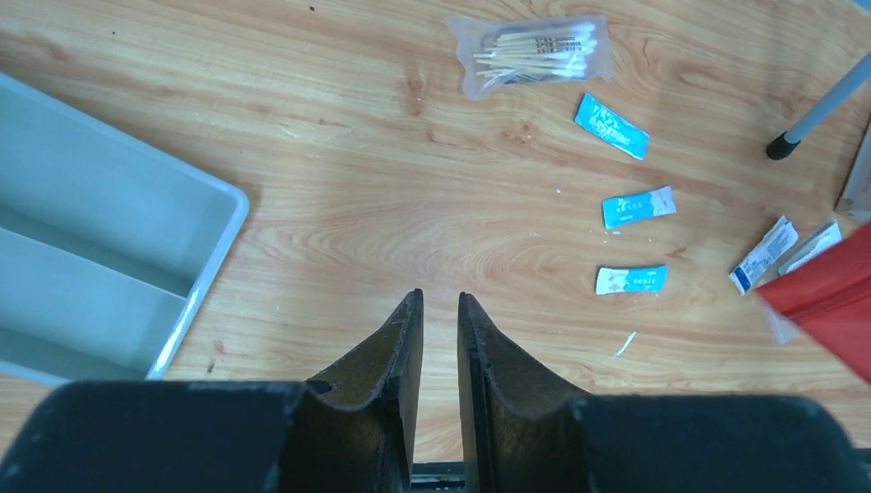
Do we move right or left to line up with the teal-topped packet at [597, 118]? Right.
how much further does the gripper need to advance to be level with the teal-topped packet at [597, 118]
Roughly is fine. Roughly 23 centimeters.
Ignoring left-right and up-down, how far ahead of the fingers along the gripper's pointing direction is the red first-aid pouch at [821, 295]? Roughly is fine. Roughly 7 centimeters.
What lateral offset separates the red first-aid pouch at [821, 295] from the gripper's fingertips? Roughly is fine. Right: 24 centimeters.
